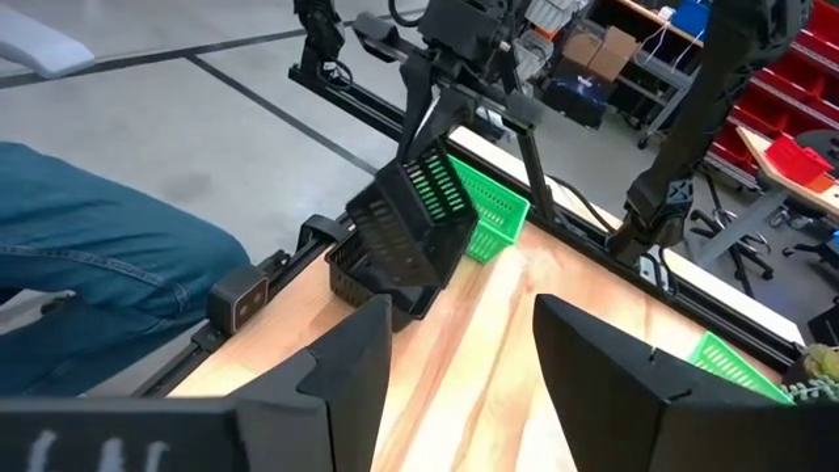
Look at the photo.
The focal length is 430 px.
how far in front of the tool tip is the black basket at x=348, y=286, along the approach Approximately 273 millimeters.
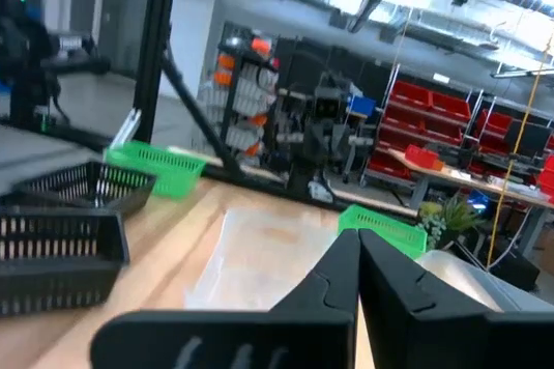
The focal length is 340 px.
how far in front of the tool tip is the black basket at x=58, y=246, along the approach Approximately 208 millimeters.
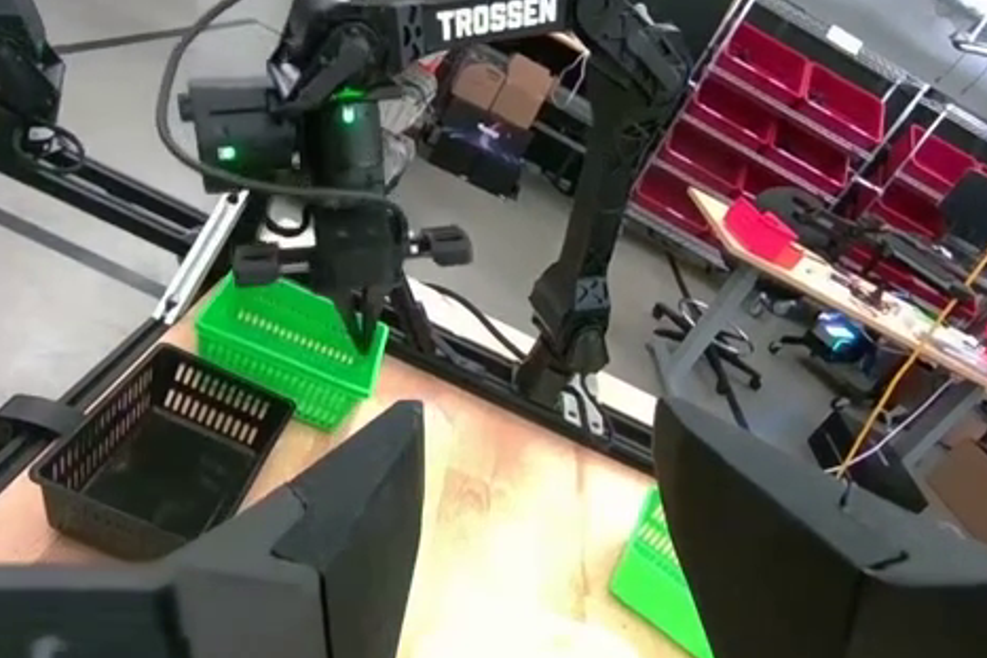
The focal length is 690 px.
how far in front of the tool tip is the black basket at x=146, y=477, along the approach Approximately 296 millimeters.
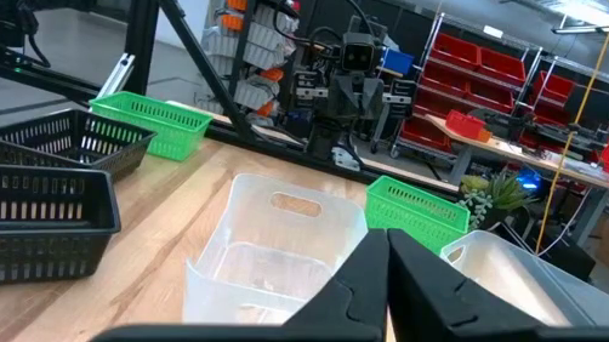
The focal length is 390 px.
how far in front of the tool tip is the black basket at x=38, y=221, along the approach Approximately 218 millimeters.
